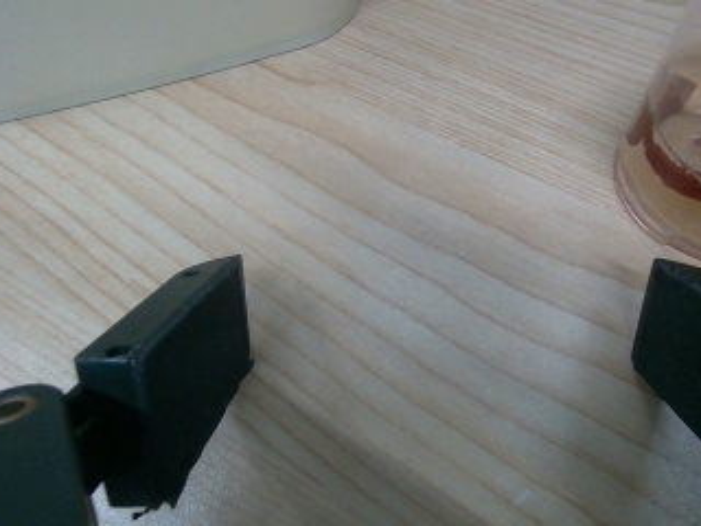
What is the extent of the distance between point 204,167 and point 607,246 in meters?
0.105

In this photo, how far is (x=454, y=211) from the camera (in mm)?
117

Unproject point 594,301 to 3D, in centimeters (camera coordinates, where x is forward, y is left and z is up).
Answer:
(10.3, -5.5, -0.9)

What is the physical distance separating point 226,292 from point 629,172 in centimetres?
9.5

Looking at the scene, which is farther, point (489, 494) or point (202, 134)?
point (202, 134)

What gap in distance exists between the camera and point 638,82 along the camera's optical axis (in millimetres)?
132

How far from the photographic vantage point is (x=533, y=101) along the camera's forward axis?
132 millimetres

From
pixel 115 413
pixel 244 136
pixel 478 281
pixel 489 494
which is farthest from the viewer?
pixel 244 136

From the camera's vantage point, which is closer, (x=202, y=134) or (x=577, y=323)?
(x=577, y=323)

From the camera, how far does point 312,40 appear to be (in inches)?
5.87

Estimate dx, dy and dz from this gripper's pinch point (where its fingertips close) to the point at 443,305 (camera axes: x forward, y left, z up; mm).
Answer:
(-5, -2, -3)

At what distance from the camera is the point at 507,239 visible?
0.112m

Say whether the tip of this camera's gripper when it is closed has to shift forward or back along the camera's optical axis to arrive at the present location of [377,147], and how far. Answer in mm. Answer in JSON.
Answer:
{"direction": "forward", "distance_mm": 18}

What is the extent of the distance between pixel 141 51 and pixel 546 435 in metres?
0.141

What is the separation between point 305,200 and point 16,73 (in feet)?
0.278

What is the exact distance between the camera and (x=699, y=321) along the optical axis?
0.069 m

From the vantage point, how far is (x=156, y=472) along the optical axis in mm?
64

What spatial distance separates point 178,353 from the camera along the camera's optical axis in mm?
69

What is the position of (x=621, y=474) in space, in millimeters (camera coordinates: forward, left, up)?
(87, -52, -41)

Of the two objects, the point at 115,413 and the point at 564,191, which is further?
the point at 564,191

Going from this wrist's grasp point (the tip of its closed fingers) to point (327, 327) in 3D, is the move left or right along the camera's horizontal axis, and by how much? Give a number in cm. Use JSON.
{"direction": "left", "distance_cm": 2.4}

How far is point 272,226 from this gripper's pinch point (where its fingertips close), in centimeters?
4.2

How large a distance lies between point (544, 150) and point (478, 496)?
0.287 ft

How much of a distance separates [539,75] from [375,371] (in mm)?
100

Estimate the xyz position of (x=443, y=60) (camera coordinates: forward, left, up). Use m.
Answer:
(0.143, -0.029, 0.062)

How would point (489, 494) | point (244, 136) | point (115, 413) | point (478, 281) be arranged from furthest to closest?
point (244, 136)
point (478, 281)
point (489, 494)
point (115, 413)

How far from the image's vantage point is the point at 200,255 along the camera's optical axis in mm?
119
